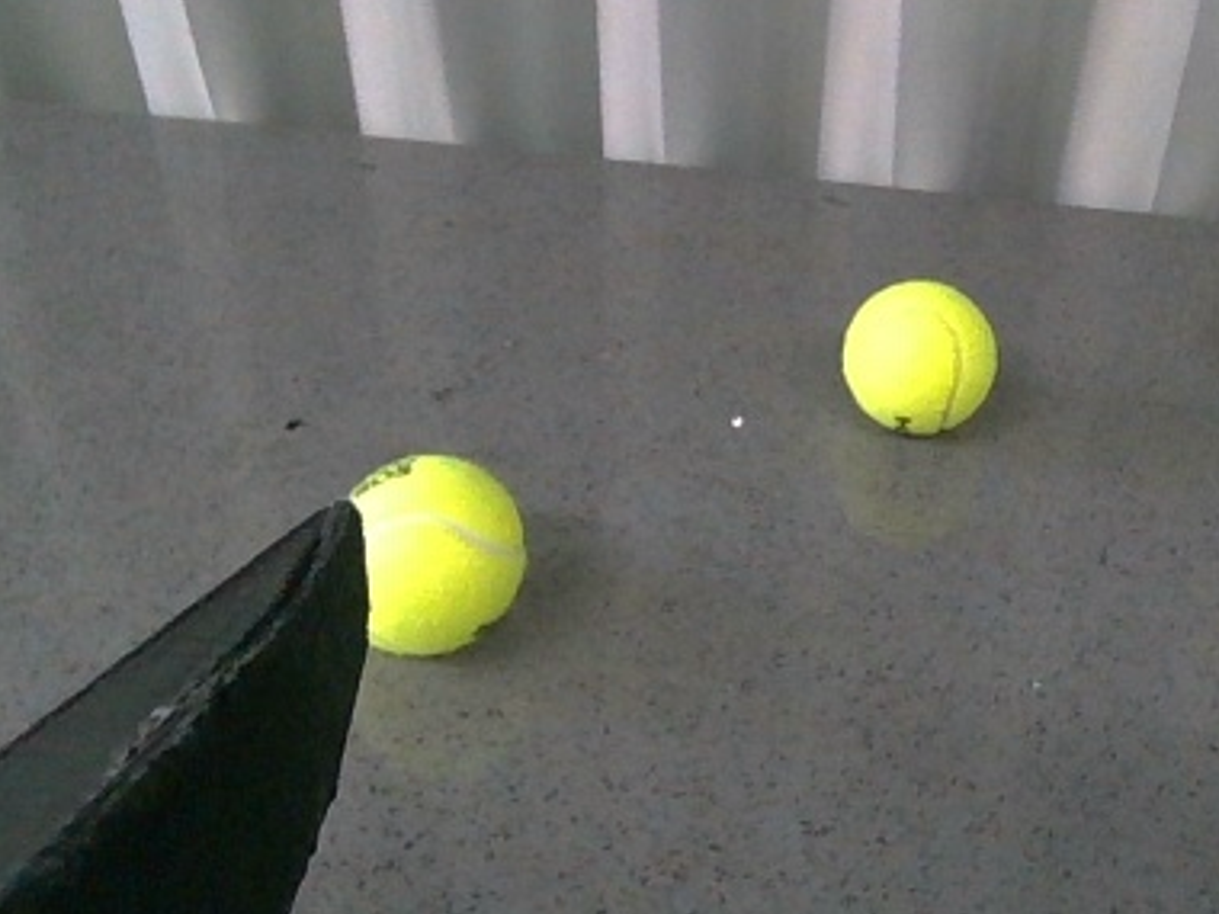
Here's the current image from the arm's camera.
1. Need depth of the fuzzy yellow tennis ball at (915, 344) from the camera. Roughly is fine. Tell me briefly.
Close to 21 inches.
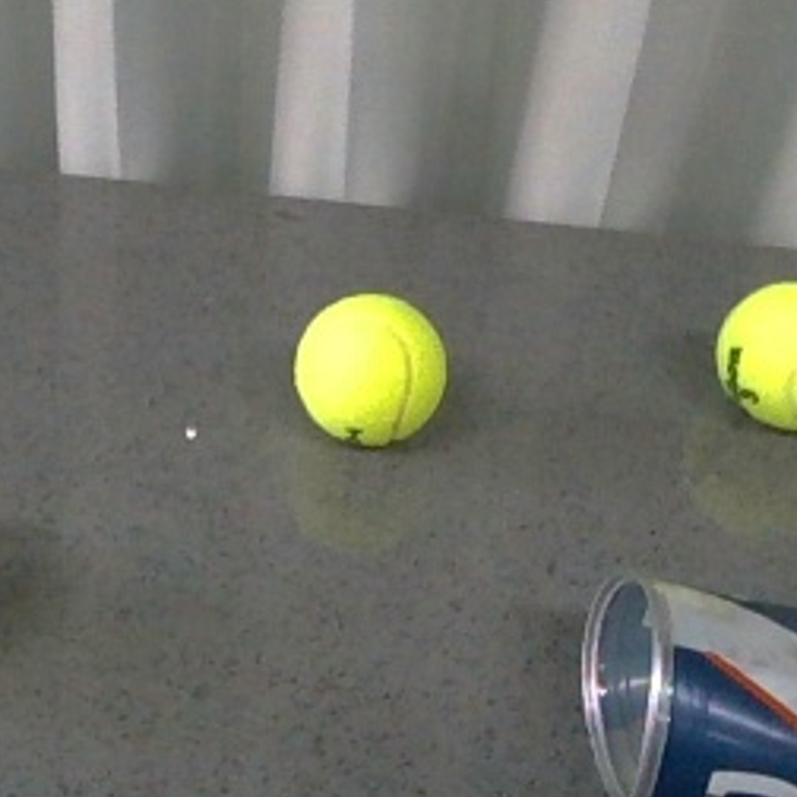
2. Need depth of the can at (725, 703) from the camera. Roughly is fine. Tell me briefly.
Close to 15 inches.
